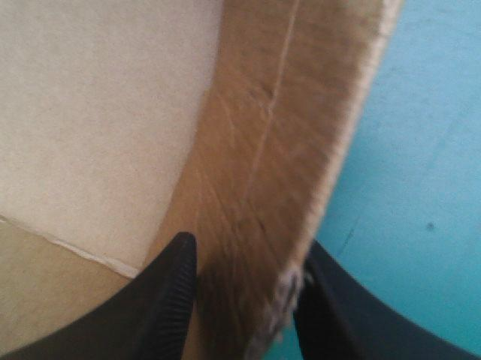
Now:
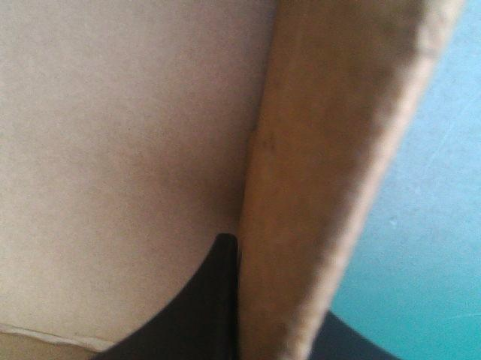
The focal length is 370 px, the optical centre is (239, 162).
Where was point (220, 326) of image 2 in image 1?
on the gripper
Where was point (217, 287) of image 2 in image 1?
on the gripper
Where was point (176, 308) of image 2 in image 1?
on the gripper
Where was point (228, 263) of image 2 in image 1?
on the gripper
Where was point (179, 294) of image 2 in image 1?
on the gripper
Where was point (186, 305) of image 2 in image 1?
on the gripper
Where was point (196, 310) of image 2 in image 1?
on the gripper
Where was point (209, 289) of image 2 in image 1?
on the gripper
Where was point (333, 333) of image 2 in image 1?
on the gripper
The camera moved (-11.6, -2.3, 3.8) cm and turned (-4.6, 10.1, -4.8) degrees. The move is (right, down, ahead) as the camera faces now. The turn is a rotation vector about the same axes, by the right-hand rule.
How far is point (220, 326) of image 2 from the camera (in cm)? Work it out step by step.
In image 1: it moves with the camera, so can't triangulate
Depth by eye ≈ 7.0 cm
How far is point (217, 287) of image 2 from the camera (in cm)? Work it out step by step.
In image 1: it moves with the camera, so can't triangulate
Depth by eye ≈ 8.5 cm
